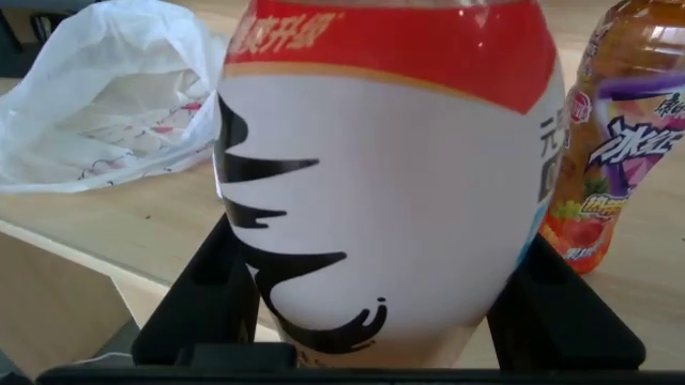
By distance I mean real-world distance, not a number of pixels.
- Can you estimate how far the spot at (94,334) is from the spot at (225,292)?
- 1.44 m
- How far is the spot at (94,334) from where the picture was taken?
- 1.17 m
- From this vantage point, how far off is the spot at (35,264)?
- 0.94 m
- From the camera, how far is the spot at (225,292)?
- 0.08 m
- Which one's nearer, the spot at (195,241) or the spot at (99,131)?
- the spot at (195,241)
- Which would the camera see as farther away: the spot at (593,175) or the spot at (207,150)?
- the spot at (207,150)
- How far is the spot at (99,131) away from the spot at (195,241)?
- 0.28 m
